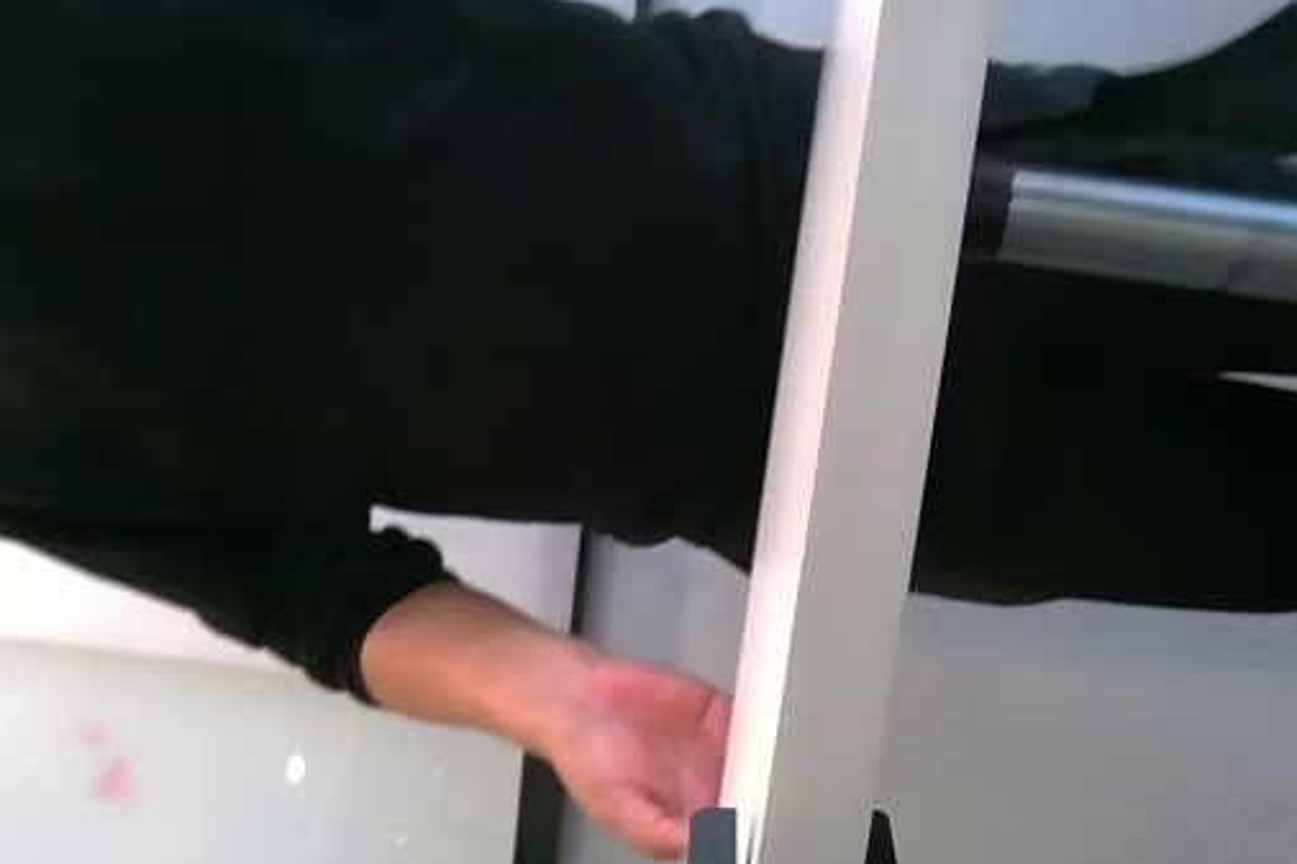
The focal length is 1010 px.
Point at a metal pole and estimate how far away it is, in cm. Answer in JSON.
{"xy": [1136, 232], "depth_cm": 31.1}
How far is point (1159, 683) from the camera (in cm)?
125.8
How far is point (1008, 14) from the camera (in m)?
1.168
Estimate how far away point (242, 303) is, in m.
0.523
